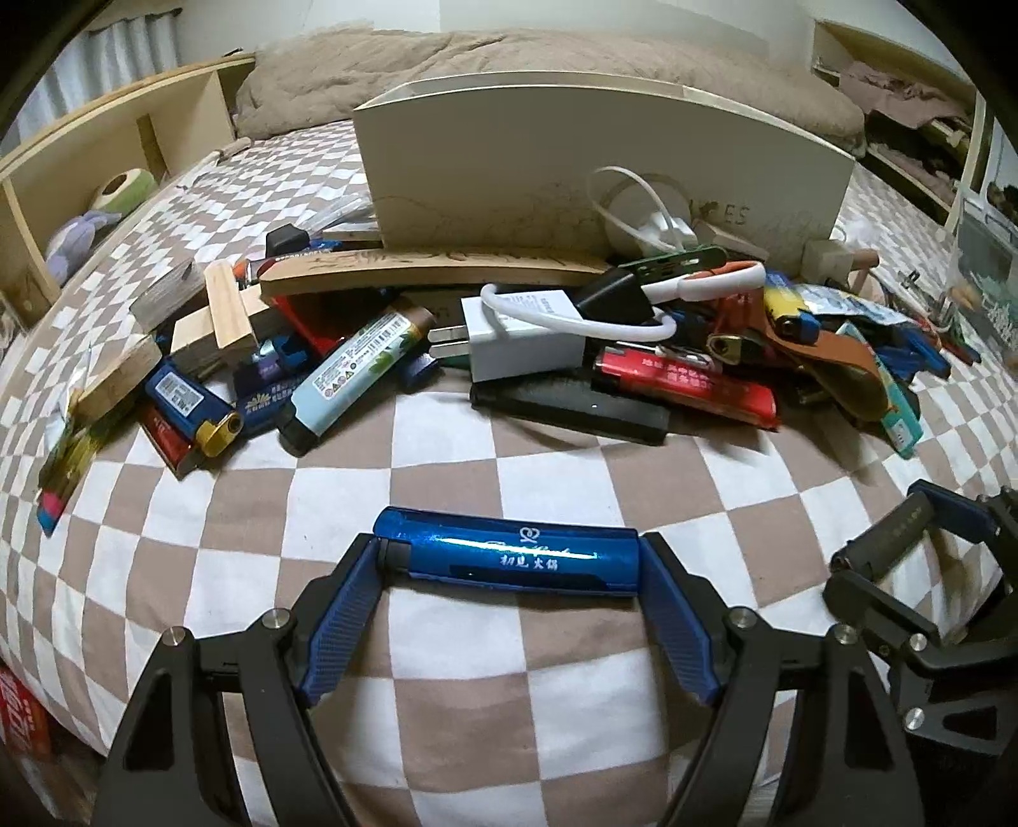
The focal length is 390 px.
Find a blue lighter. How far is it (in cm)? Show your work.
Location: (509, 560)
Opposite edges: (502, 590), (509, 520)
Size in the image = √((509 - 502)² + (590 - 520)²) = 70 px
Actual size ≈ 2.0 cm
Distance from the camera = focal length × actual size / size in the image = 390 × 2.0 / 70 = 11.1 cm
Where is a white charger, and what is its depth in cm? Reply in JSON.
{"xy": [529, 334], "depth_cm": 13.7}
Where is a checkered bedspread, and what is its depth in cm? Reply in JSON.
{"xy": [560, 471], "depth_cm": 13.5}
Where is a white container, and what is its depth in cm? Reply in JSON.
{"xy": [509, 159], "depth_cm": 14.5}
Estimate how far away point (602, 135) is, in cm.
13.5
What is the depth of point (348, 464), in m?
0.14
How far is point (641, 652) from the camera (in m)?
0.10
